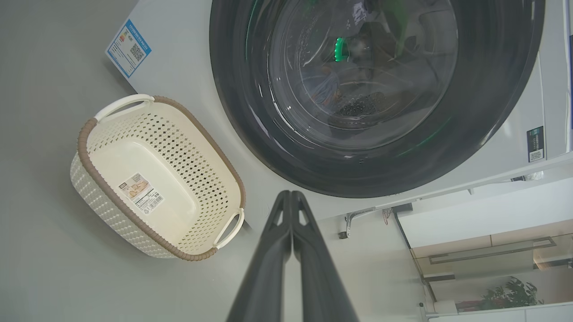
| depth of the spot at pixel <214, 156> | 47.8 centimeters. |
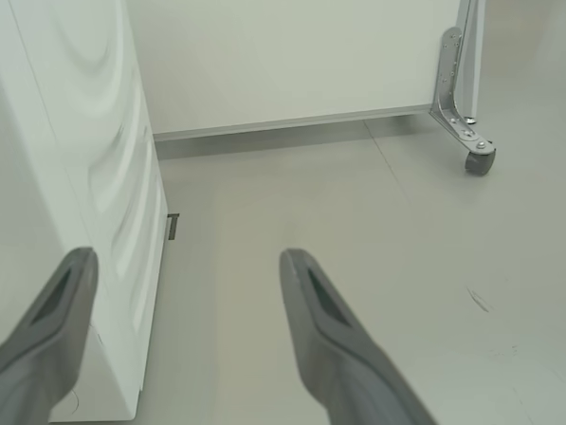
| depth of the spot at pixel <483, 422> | 57.2 centimeters. |
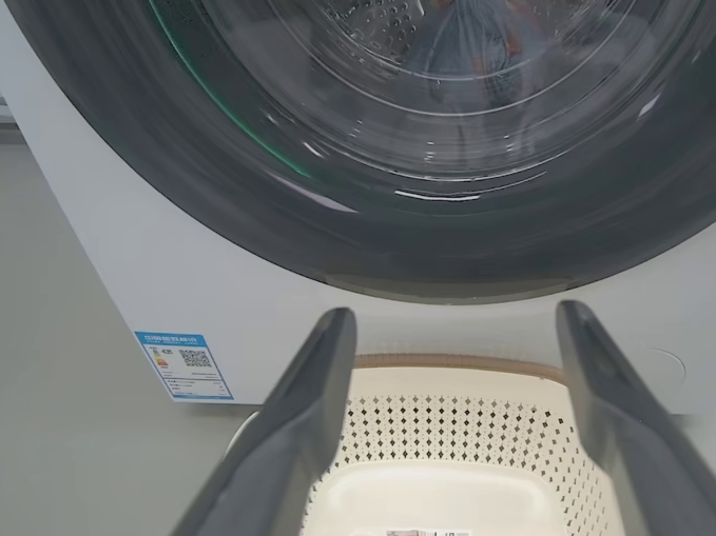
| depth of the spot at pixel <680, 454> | 6.4 centimeters. |
